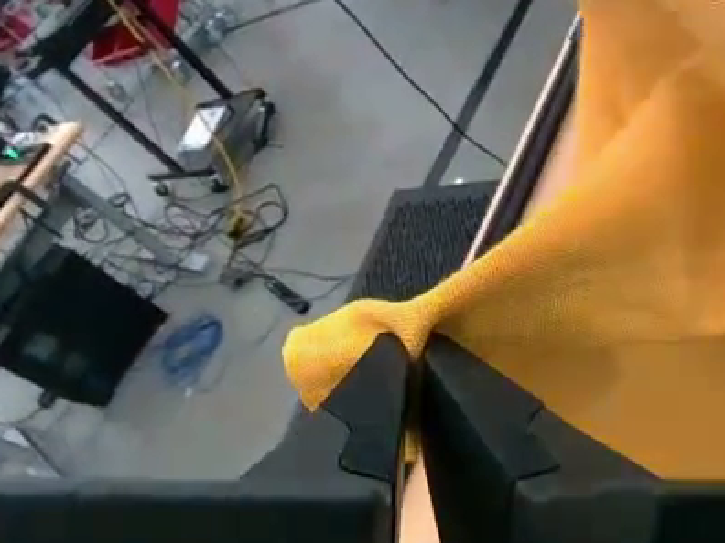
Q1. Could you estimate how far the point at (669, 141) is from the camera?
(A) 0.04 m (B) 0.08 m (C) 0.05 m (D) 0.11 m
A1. (D)

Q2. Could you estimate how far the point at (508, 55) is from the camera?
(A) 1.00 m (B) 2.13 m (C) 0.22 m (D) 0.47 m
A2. (B)

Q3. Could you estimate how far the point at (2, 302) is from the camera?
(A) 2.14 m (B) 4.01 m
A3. (A)

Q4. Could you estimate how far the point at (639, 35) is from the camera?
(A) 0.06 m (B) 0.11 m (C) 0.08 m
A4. (B)

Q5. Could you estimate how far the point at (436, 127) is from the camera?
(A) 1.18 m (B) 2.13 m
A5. (B)

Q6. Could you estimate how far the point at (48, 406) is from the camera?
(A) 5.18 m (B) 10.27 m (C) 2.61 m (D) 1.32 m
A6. (C)

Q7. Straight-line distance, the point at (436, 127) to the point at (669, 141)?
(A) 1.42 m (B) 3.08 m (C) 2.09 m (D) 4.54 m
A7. (C)

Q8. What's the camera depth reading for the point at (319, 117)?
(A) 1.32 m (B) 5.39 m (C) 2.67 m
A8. (C)

